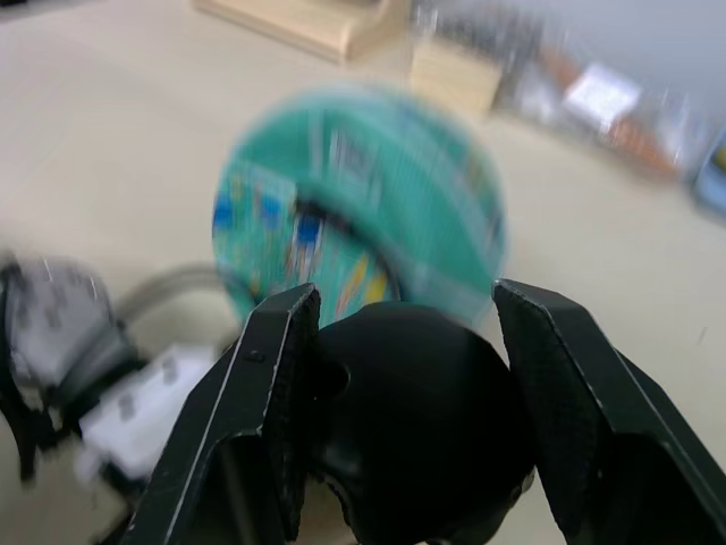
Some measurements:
<question>Hey, which is nearer the camera, the black handle @ 408,437 or the point at 541,57?</question>
<answer>The black handle @ 408,437</answer>
<question>Hey, which is nearer the camera, the point at 182,374 or the point at 545,353?</question>
<answer>The point at 545,353</answer>
<question>Hey, which is nearer the camera, the point at 554,130 or the point at 507,290?</question>
<answer>The point at 507,290</answer>
<question>i need the depth for the point at 290,147</question>
<answer>Approx. 9.9 inches</answer>
<question>How far away from the viewer does the point at 280,123 sit?</question>
<answer>Approx. 9.9 inches</answer>
<question>what is distance between the point at 290,147 and the black handle @ 408,437</question>
<answer>Approx. 8.3 inches</answer>
<question>What is the distance between the point at 507,290 and the point at 182,374, measured point to point?</question>
<answer>Approx. 5.8 inches</answer>
